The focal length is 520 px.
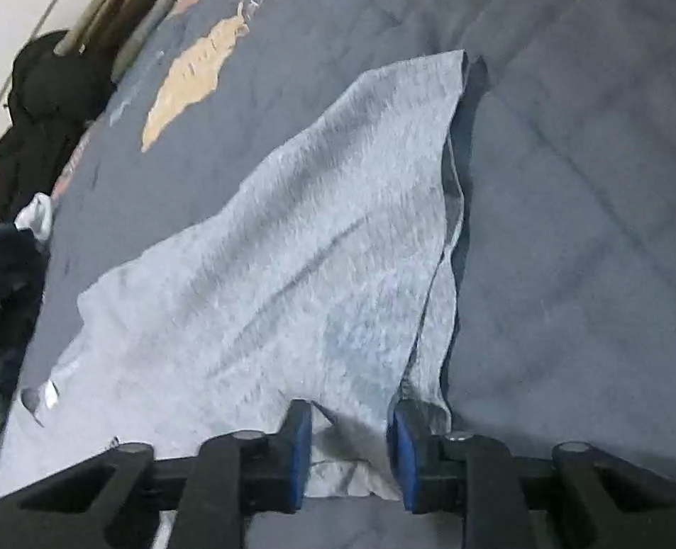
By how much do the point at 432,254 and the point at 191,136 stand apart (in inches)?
14.44

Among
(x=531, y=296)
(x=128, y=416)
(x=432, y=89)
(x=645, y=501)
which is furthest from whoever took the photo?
(x=128, y=416)

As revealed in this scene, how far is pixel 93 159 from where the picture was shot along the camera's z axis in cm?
86.6

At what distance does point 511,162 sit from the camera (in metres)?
0.163

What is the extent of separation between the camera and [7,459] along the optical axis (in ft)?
1.535

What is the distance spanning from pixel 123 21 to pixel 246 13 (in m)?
0.757

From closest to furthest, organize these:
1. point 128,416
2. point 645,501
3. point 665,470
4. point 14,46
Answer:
point 645,501
point 665,470
point 128,416
point 14,46

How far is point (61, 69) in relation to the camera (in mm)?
1084

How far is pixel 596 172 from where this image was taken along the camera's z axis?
0.136 m

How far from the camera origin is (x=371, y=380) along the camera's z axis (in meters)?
0.155

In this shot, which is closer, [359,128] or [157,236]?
[359,128]

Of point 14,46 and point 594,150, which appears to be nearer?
point 594,150

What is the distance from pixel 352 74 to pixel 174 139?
0.305 m

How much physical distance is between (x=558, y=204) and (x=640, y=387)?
0.197 feet

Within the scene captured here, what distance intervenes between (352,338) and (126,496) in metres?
0.108

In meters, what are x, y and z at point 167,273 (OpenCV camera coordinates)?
(-0.101, -0.001, 0.301)

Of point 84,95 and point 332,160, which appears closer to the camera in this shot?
point 332,160

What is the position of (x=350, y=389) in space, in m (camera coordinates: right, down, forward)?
(0.004, 0.034, 0.155)

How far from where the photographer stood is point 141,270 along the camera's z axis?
340 mm

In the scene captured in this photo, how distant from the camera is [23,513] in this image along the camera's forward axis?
6.2 cm

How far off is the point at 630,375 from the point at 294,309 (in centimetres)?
12.9

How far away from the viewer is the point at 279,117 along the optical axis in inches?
12.76

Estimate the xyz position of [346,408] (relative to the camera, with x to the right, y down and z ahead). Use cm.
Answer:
(0.2, 3.9, 15.0)
